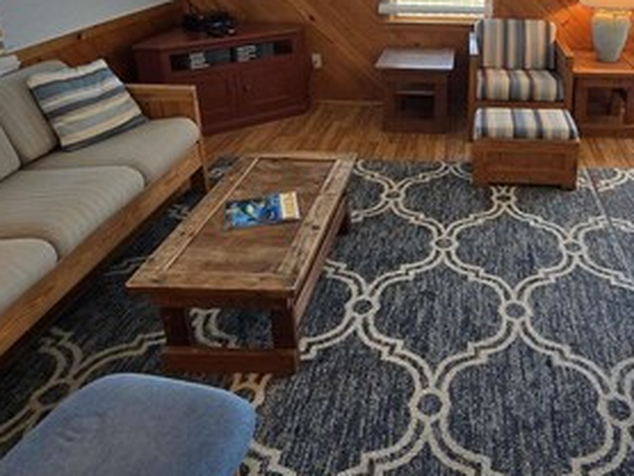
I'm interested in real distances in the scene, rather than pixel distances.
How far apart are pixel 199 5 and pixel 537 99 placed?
2746 mm

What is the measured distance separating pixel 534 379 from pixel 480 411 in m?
0.24

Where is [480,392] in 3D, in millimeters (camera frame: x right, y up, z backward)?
(570, -512, -2021)

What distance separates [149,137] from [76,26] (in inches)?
41.6

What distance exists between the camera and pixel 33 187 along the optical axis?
9.14 feet

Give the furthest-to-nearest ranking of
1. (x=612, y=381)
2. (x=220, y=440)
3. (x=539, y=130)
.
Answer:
(x=539, y=130)
(x=612, y=381)
(x=220, y=440)

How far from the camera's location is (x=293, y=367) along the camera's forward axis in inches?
86.5

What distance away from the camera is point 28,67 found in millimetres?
3349

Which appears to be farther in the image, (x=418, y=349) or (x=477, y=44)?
(x=477, y=44)

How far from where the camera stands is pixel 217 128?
14.3 ft

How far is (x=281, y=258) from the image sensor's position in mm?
2130

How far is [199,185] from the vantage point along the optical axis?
11.5ft

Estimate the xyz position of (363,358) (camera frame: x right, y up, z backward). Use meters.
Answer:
(0.20, -0.42, -2.24)

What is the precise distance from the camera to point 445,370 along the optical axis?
2132 millimetres

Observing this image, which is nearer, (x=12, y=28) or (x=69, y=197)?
(x=69, y=197)

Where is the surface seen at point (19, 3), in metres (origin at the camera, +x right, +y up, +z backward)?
(-1.45, 1.23, -3.26)

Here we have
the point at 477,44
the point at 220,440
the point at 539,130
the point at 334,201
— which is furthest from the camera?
the point at 477,44

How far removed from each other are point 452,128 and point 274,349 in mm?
2513

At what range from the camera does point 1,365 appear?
2.49 m

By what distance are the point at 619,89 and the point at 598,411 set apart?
2.69m

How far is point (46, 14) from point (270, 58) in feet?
4.65

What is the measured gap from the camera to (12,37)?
129 inches

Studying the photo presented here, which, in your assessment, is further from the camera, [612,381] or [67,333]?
[67,333]
